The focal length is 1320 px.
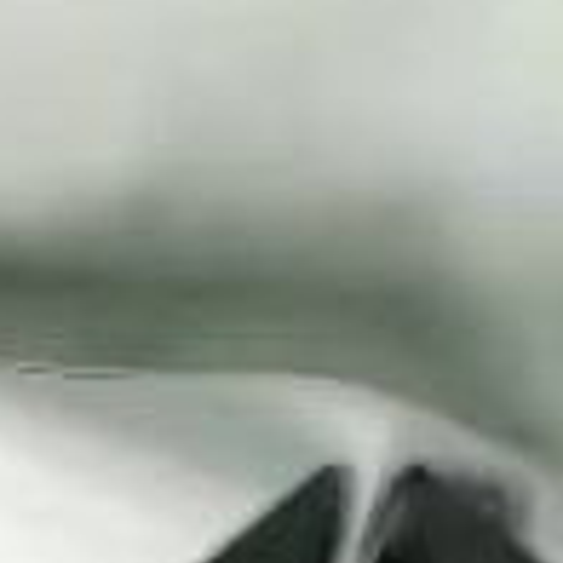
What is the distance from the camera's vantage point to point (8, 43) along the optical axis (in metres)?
0.278

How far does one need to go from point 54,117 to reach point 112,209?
0.074 feet

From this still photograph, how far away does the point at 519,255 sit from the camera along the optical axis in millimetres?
259

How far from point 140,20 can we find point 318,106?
0.135ft

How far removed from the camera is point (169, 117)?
0.271 metres

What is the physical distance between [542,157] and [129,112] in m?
0.085

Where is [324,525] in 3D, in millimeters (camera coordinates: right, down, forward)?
(5, 28, 148)

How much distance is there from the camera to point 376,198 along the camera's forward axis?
26.4cm

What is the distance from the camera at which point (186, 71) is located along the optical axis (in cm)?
26.9

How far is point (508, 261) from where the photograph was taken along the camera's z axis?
26.0cm

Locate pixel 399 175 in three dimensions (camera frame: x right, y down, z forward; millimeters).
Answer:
(23, -21, 262)

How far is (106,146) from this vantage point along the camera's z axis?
276mm

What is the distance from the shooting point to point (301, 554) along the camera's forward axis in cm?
13.7

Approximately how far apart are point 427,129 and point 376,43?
0.064 ft

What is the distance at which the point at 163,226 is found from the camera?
0.911 feet

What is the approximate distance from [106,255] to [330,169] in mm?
53

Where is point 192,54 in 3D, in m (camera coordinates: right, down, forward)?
(-0.018, -0.046, 0.268)

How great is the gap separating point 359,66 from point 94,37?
0.183 ft
